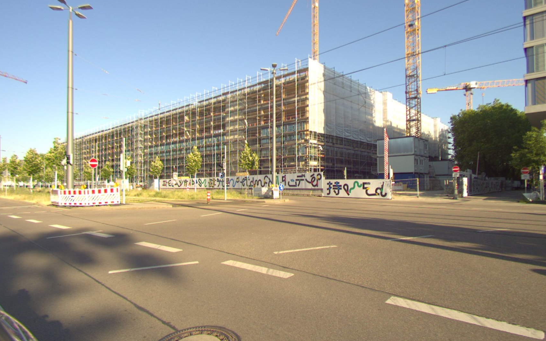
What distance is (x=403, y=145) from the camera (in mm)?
51113

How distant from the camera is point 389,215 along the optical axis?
13.0 metres

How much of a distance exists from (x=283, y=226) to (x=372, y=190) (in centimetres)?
2639

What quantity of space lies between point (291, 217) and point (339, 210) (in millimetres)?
4124

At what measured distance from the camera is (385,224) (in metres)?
10.1

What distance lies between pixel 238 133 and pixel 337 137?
20.5 meters

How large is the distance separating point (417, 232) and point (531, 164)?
27483 mm

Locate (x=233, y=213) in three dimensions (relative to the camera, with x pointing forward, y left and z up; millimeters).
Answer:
(14821, 1794, -1931)

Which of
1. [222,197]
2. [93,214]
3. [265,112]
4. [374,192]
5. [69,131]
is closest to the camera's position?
[93,214]

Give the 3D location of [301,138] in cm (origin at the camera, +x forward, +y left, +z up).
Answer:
(5520, -486, 542)

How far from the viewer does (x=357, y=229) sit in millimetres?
9327

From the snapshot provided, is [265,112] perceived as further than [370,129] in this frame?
No

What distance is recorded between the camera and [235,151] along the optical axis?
64897 millimetres

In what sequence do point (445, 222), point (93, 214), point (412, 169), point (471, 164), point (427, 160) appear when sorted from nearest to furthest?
point (445, 222) → point (93, 214) → point (412, 169) → point (427, 160) → point (471, 164)

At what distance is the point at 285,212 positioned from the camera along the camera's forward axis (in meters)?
15.4

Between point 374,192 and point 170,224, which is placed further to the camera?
point 374,192

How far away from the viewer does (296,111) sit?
6332 centimetres

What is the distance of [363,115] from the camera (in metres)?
66.3

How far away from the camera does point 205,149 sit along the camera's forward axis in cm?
7422

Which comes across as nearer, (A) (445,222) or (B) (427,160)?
(A) (445,222)

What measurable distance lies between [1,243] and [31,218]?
24.1ft

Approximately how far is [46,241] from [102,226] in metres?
2.75

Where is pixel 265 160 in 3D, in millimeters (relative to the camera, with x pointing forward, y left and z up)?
(61623, 1483, 1910)
